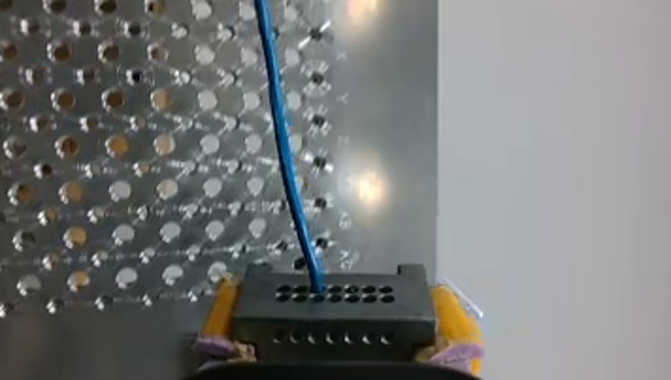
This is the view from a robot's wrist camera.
What depth does the camera see point (453, 234) at? Use centimetres. 30.8 cm.
Where along the depth axis is point (12, 160), counting from the camera? Use centimetres. 23.8 cm.
Estimate the extra distance from the camera to point (649, 183) compared with point (436, 266). Use centimetres. 4.5 cm.
Which is the more faraway one, point (622, 290) or point (115, 269)? Point (622, 290).
How far away from the viewer does point (212, 236) sit? Use centimetres. 26.1 cm.
Q: distance between point (436, 266) and point (212, 236)? Use centimetres. 11.5 cm.
need distance point (115, 269) to point (622, 290)
Use centimetres. 28.6 cm.
